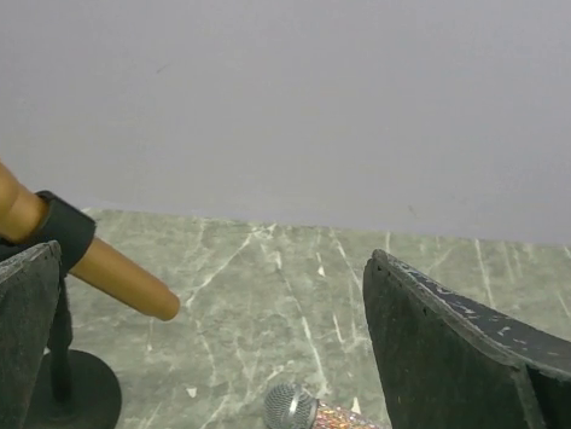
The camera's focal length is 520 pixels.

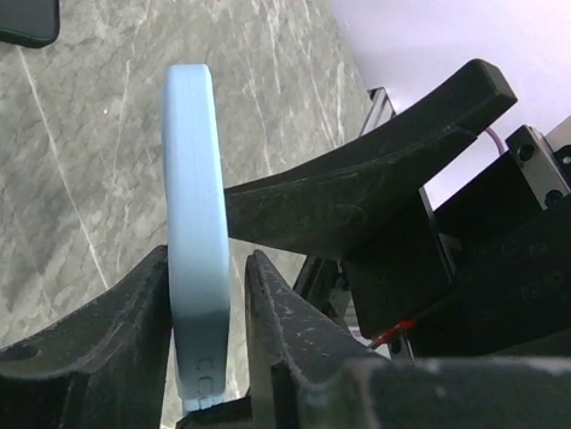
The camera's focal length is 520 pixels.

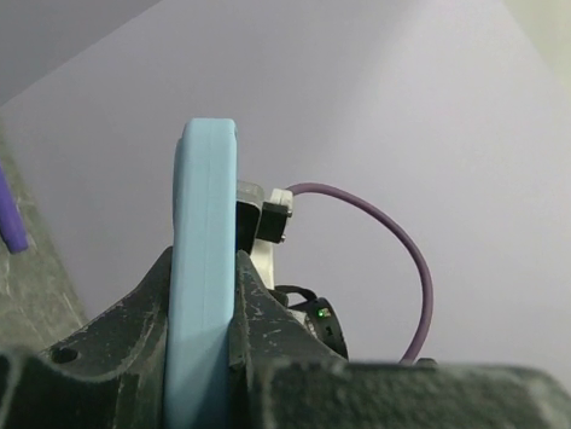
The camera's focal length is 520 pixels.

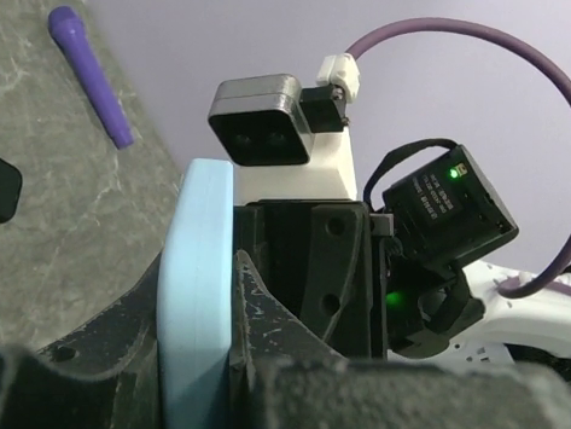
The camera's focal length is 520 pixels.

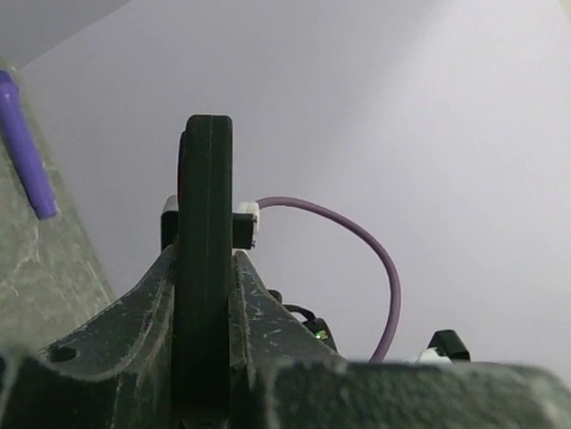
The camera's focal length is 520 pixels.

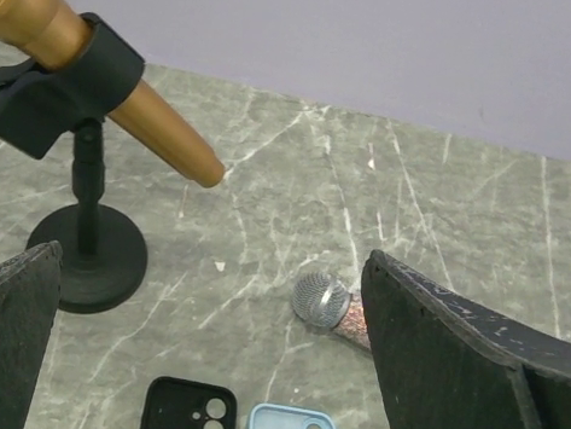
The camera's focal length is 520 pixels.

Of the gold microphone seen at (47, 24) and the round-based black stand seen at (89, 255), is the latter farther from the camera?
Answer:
Yep.
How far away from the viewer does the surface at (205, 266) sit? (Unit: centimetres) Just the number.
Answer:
50.9
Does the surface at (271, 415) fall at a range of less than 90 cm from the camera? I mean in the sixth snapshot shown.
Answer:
Yep.
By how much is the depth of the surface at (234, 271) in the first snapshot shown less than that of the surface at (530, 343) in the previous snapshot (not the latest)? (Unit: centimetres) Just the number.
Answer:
20.7
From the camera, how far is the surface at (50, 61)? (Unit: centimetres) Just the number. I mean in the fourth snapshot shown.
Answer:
71.7
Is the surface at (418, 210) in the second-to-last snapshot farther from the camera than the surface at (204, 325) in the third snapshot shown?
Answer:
Yep.
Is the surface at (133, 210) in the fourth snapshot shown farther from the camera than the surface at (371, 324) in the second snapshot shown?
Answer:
Yep.
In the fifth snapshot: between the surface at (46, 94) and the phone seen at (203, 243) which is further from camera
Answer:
surface at (46, 94)
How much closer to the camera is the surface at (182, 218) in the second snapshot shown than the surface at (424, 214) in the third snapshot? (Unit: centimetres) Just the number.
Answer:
77.8
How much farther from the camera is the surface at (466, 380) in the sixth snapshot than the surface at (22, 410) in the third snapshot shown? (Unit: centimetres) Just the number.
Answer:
5.0
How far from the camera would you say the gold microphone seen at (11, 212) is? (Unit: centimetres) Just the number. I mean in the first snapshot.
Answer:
30.6
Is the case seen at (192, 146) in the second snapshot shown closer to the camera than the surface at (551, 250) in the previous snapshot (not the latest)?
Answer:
Yep.
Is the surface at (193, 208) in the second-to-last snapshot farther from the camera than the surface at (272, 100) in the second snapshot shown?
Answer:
Nope.
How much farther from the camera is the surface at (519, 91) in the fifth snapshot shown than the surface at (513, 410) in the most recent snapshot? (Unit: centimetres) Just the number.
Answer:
81.5
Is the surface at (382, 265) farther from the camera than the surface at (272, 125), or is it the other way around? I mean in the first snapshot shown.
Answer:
surface at (272, 125)
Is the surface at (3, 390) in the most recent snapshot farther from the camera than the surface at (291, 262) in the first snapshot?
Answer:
Nope.
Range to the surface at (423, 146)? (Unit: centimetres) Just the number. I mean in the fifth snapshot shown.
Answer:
88.0
